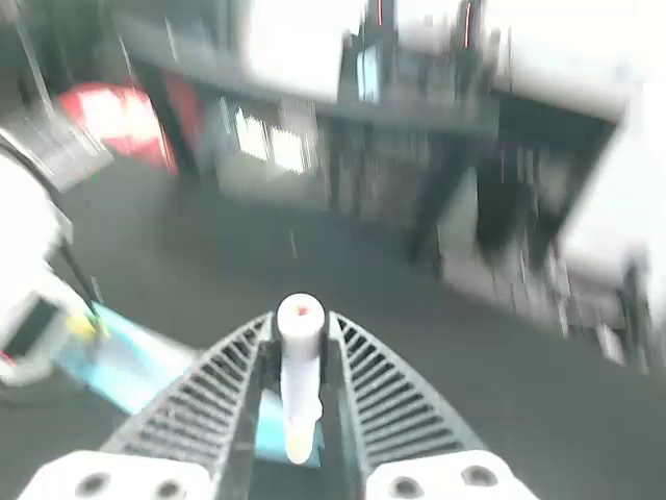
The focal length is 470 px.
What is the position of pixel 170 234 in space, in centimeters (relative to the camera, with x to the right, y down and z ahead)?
(-19.7, -1.0, 59.5)

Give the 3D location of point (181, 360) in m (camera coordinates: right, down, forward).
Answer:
(-0.138, 0.112, 0.450)

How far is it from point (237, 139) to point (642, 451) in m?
0.58

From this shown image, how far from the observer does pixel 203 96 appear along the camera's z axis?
625mm

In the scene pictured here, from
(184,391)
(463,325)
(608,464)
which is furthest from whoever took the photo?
(463,325)

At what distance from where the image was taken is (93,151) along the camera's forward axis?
727mm

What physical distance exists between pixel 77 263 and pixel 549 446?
52.4 centimetres

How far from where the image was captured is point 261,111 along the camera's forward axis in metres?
0.62

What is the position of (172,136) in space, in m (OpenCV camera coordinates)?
(-0.226, -0.155, 0.692)

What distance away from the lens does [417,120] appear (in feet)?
1.88

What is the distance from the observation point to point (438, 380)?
0.47m

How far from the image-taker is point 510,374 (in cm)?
47.8

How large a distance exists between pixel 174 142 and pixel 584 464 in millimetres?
628

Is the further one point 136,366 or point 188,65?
point 188,65

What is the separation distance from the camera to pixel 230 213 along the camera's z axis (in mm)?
639

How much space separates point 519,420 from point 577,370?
0.324 ft

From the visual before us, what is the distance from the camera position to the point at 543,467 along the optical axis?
408 mm

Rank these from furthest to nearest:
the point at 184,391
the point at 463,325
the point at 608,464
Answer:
the point at 463,325, the point at 608,464, the point at 184,391

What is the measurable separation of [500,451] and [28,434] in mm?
399

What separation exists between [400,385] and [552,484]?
0.39 metres

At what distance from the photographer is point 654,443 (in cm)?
43.2

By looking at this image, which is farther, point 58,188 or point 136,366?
point 58,188

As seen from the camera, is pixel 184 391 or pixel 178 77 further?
pixel 178 77
